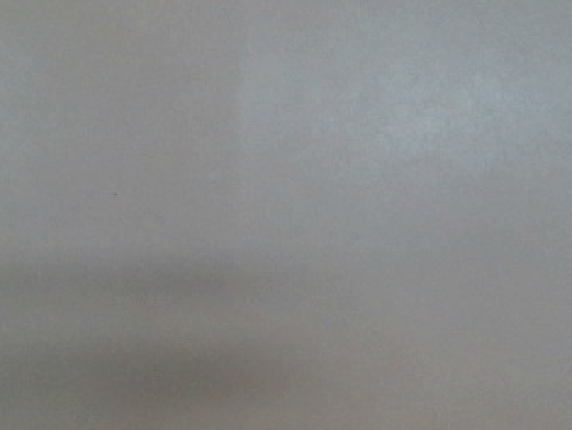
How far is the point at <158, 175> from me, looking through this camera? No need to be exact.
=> That's 0.60 m.
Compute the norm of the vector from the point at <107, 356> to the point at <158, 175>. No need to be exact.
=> 0.18 m or so.
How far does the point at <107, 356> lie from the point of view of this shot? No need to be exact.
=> It's roughly 0.62 m from the lens.
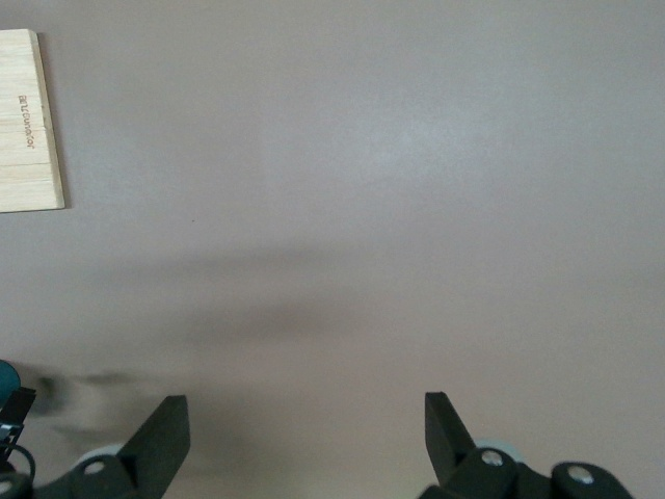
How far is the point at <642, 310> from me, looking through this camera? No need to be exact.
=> That's 0.59 m.
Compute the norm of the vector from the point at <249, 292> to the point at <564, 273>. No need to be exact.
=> 0.47 m or so.
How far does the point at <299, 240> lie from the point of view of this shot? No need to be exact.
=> It's roughly 0.59 m from the lens.
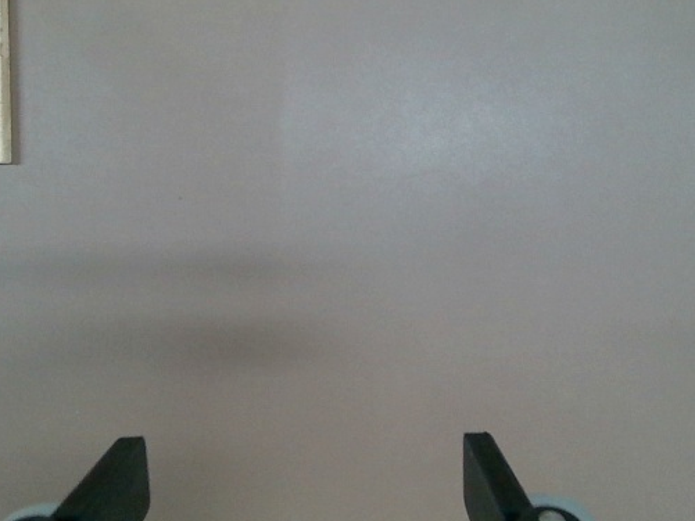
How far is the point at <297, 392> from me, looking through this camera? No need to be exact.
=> That's 0.63 m.
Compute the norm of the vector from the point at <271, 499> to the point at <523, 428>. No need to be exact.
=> 0.31 m or so.
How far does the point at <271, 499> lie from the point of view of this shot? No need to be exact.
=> It's roughly 0.65 m from the lens.
